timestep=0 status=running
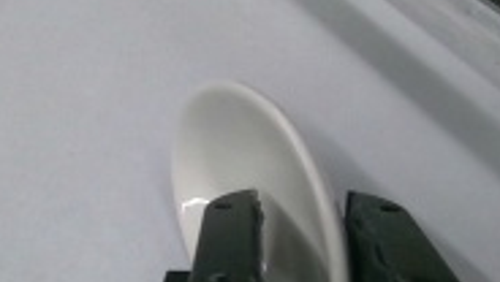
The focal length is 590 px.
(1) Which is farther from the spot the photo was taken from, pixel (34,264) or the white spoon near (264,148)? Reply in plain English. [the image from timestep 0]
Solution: Of pixel (34,264) and the white spoon near (264,148), the one with the larger depth is pixel (34,264).
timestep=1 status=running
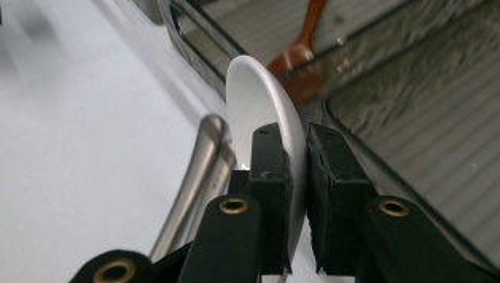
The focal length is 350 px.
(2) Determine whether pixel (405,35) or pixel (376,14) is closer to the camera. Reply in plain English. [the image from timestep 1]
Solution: Out of pixel (405,35) and pixel (376,14), closest to the camera is pixel (405,35).
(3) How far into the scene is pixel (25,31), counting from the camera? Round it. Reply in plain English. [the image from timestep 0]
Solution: The z-distance from the camera to pixel (25,31) is 15 cm.
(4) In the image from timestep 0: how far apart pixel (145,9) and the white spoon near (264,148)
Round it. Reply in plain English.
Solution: A string stretched from pixel (145,9) to the white spoon near (264,148) would measure 6 cm.
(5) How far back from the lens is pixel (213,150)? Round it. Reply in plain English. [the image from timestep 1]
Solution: From where the picture was taken, pixel (213,150) is about 23 cm away.
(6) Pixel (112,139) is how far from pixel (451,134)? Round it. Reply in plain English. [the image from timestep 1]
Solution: From pixel (451,134) to pixel (112,139) it is 23 cm.
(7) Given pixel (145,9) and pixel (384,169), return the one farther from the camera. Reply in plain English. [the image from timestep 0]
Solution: Between pixel (145,9) and pixel (384,169), the one lying at greater depth is pixel (145,9).
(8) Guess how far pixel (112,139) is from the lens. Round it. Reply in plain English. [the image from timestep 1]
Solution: The camera's distance to pixel (112,139) comes out to 25 cm.
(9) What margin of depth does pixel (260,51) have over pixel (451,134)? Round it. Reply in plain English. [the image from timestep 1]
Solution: Pixel (260,51) is more remote from the camera than pixel (451,134) by 6 cm.
